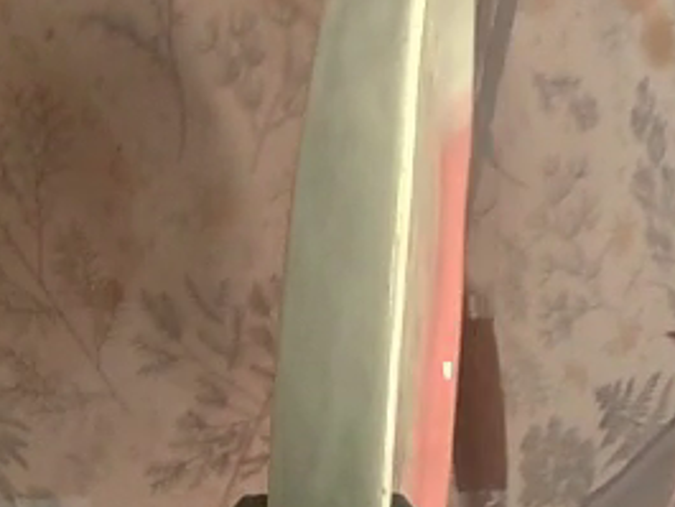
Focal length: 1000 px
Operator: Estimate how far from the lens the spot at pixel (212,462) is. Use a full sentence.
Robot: In this image, the depth of the spot at pixel (212,462) is roughly 0.415 m.
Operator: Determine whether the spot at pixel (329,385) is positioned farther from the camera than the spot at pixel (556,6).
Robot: nope
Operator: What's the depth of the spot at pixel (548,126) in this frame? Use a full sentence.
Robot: Measured from the camera, the spot at pixel (548,126) is 0.505 m away.
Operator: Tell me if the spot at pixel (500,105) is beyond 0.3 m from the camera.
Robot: yep
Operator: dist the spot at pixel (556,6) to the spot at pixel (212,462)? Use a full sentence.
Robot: The real-world distance between the spot at pixel (556,6) and the spot at pixel (212,462) is approximately 0.273 m.
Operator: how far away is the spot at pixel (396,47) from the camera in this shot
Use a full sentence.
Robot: In this image, the depth of the spot at pixel (396,47) is roughly 0.114 m.
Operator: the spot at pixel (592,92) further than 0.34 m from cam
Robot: yep
